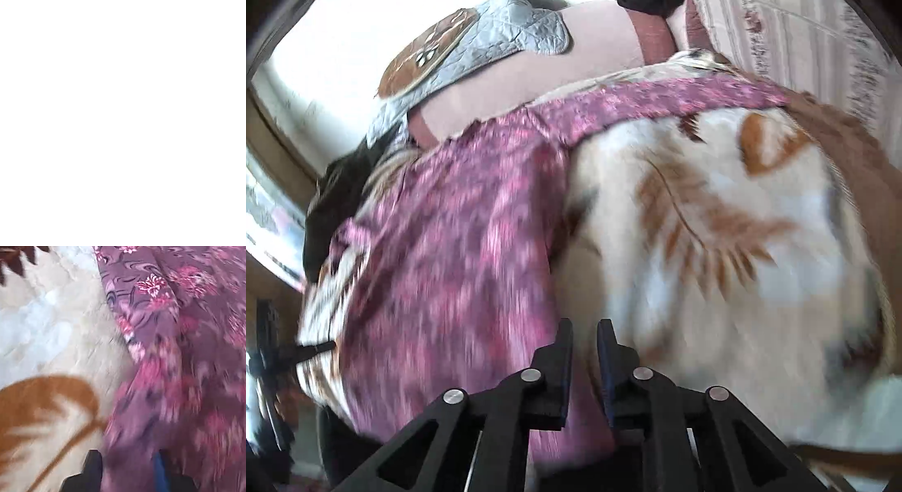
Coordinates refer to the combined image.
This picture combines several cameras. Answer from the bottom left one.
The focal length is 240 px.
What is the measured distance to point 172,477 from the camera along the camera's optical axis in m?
0.091

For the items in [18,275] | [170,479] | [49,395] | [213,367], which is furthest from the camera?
[213,367]

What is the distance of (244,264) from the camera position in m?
0.346

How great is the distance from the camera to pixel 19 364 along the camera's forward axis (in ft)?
0.460

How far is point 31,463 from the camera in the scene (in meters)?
0.120

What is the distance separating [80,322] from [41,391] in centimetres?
6.1

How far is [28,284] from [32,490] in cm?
14.7

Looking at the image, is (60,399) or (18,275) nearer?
(60,399)

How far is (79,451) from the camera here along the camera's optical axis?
134 mm

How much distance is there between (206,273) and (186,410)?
0.191 metres

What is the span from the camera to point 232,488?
0.166 metres

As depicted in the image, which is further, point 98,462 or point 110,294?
point 110,294

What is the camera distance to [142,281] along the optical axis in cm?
19.1

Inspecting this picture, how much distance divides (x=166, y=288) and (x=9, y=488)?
187 millimetres

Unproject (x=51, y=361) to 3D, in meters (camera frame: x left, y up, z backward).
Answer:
(0.047, 0.005, -0.150)

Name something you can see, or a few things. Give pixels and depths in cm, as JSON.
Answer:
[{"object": "purple floral garment", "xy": [217, 337], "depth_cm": 22.5}]

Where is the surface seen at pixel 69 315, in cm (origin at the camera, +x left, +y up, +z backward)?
(3.9, 4.1, -17.1)

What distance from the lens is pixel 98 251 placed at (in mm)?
196
